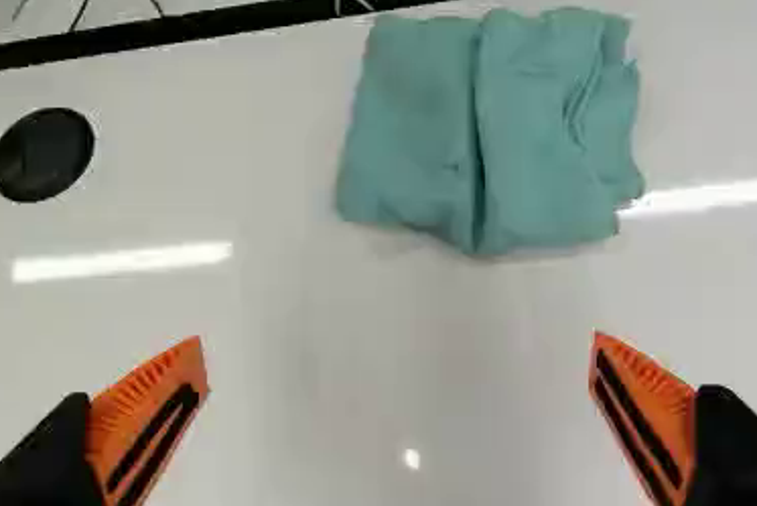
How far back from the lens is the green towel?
13.6 in
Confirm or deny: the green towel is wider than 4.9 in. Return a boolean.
True
